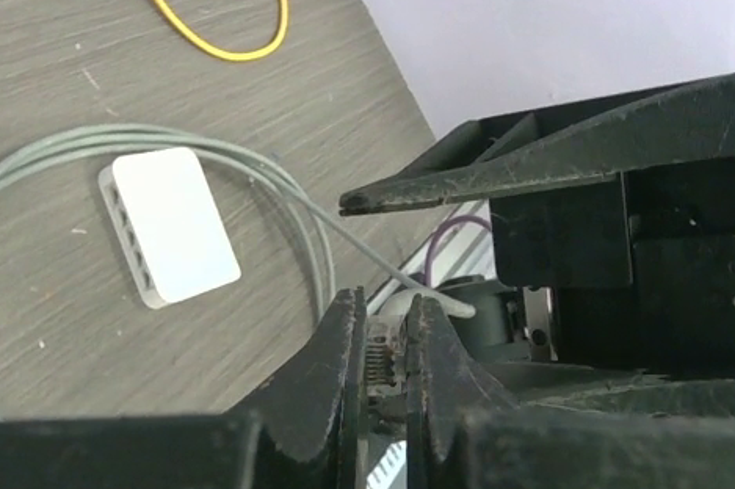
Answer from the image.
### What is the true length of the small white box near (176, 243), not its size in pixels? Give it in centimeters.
10.3

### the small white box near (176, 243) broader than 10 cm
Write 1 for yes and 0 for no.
0

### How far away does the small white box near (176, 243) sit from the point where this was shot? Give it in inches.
18.1

